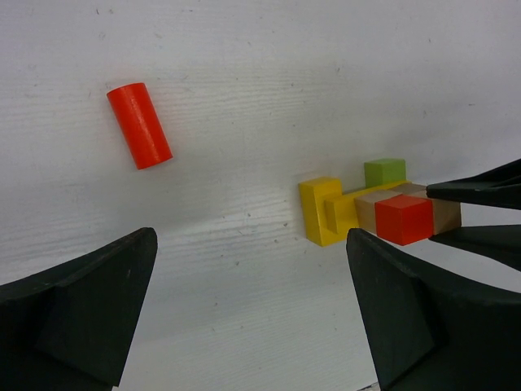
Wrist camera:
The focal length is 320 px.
1. Reading this photo left to right like a line of text, which comes first, the yellow block at <330, 211> or the red cylinder at <131, 102>?
the red cylinder
2. Could the gripper sweep through the whole left half of the photo and hit the green block at <383, 171>?
no
3. In a photo editor, should I drag the green block at <383, 171> left or right to bring it horizontally closer to the red cylinder at <131, 102>?
left
4. Imagine arms parked at each side of the frame. Which arm, left or right, would need to stretch more to reach the red block at <404, 216>?
left
5. The red block at <404, 216> would vanish from the frame earliest under a pan in which direction, right or left?
left
